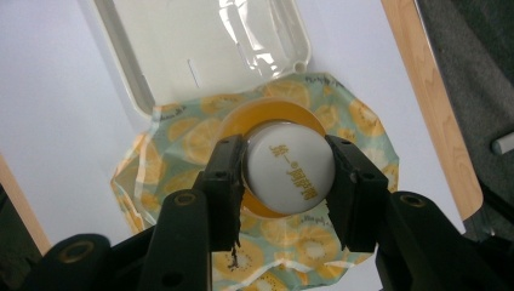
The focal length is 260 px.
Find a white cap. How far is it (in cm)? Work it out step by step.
Position in the image: (290, 170)
Opposite edges: (289, 124), (289, 214)
Size in pixels = 214 - 124 = 90 px
Real size ≈ 3.2 cm
Depth = focal length · real size / size in pixels = 260 · 3.2 / 90 = 9.2 cm
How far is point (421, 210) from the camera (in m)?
0.067
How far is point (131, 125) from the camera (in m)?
0.298
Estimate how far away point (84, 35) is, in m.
0.285
